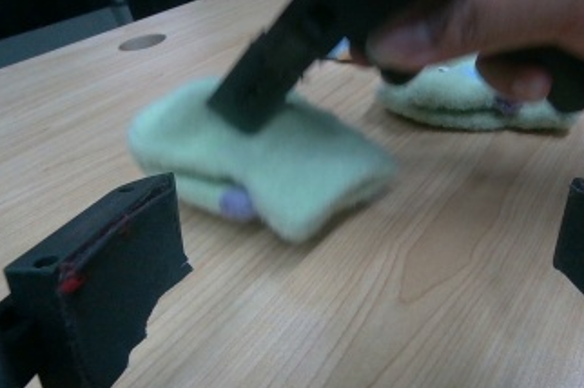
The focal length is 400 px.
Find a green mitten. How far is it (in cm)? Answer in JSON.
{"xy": [287, 173], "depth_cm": 16.2}
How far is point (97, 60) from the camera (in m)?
0.390
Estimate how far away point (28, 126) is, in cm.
29.2
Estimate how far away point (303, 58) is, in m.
0.127
